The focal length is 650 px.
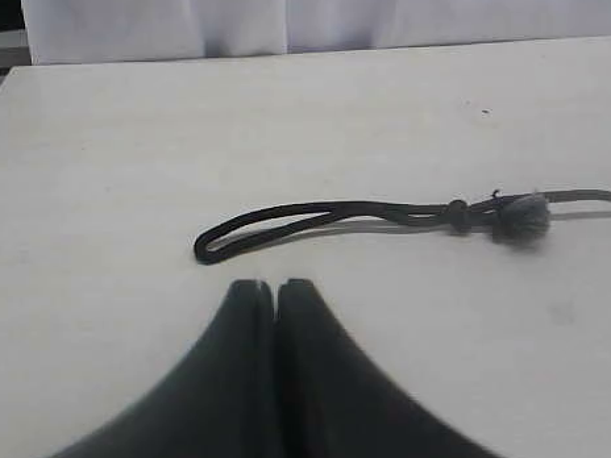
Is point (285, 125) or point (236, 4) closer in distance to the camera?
point (285, 125)

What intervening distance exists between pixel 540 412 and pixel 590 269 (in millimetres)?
120

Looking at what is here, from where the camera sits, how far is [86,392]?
338 mm

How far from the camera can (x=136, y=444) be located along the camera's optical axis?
0.209 ft

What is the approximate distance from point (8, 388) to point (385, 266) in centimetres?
22.4

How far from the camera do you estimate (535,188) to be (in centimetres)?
47.6

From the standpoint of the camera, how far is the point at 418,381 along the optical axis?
34.3cm

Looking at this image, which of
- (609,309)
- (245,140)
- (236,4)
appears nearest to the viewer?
(609,309)

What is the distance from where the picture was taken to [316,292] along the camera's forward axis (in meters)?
0.389

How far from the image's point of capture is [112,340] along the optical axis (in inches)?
14.37

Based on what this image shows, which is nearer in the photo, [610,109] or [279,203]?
[279,203]

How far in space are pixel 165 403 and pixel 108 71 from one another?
63.5 centimetres

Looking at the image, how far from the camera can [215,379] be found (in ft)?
0.264

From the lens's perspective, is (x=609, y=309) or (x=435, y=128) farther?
(x=435, y=128)

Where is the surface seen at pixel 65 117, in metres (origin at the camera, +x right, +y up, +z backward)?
(-0.218, 0.101, -0.576)

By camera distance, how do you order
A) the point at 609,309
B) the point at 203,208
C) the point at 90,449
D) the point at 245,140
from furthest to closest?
the point at 245,140
the point at 203,208
the point at 609,309
the point at 90,449

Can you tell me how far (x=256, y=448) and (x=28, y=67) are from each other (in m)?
0.693

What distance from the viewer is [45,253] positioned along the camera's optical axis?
424 mm

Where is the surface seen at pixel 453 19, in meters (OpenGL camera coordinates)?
(0.154, 0.218, -0.668)

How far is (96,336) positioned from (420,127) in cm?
31.9

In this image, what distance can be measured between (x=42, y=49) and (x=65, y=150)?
204 mm

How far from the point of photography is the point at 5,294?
394 mm

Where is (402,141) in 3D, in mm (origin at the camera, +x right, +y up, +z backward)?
(80, 72, -532)
